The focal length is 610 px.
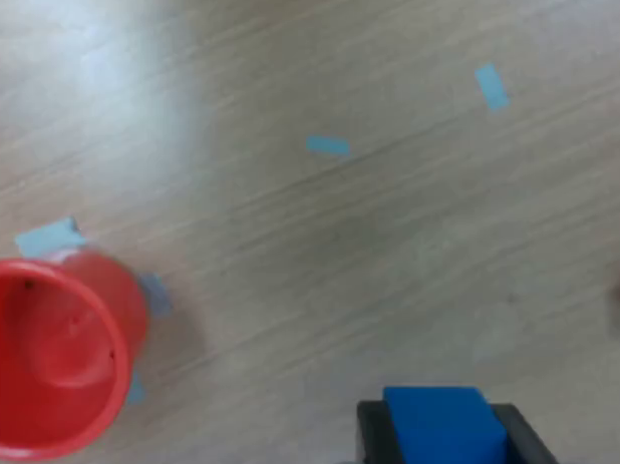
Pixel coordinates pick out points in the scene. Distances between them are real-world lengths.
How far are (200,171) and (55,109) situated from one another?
8.1 cm

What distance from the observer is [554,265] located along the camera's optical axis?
0.35 meters

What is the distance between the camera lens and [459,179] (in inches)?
13.35

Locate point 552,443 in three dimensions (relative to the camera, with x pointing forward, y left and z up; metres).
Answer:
(0.370, -0.145, -0.127)

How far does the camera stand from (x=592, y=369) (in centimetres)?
36.2

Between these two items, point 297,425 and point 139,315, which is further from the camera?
point 297,425

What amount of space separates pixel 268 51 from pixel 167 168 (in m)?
0.08

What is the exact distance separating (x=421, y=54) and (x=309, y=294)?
0.474 ft

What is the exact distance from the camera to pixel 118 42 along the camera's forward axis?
1.052 ft

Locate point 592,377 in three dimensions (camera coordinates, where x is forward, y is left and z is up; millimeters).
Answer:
(363, -166, -85)

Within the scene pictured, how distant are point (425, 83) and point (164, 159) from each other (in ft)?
0.48

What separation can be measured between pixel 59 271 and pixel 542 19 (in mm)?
270

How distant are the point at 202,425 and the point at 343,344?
0.313ft

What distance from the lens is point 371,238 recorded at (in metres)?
0.34

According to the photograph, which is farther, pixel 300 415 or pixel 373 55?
pixel 300 415

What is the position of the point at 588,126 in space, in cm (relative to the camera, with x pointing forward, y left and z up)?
(33.6, -15.2, 5.7)

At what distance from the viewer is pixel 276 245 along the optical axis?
0.34 meters

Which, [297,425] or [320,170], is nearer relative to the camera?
[320,170]

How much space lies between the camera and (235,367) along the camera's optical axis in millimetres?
354

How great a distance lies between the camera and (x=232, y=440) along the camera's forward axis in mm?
363

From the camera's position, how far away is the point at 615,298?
35.4cm
